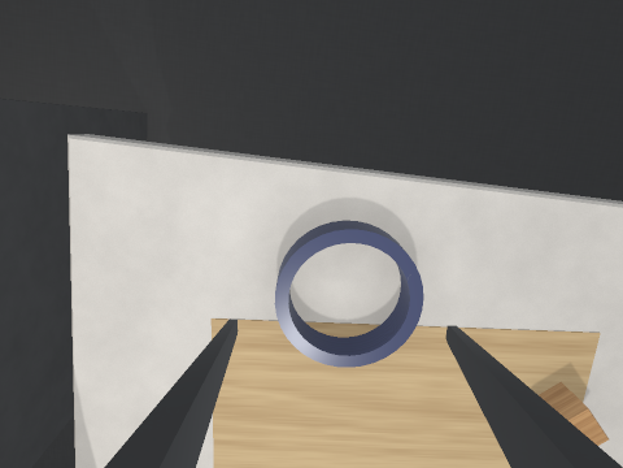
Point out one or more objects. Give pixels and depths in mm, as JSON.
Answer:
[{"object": "block", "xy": [574, 412], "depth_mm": 272}]

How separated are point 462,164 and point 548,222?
2.831 ft

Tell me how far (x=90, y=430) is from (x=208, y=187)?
20.9cm

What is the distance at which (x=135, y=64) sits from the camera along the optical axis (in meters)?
0.995

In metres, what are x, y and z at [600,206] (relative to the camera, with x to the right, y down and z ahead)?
(0.188, -0.018, 0.265)

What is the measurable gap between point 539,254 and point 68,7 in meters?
1.152

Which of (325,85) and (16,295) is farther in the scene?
(325,85)

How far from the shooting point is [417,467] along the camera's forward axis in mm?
315

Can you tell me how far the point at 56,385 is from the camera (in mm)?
742

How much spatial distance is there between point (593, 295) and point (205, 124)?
0.945m

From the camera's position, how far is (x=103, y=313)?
0.277m

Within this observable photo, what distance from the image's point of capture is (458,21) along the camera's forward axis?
988 millimetres

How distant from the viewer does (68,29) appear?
97.1 centimetres

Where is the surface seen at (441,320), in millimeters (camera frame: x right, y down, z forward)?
(91, 60, 284)

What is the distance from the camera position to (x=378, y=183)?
259 mm

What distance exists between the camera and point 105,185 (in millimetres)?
255

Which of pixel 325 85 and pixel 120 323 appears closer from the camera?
pixel 120 323

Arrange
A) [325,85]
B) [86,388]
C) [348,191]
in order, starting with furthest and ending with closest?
1. [325,85]
2. [86,388]
3. [348,191]
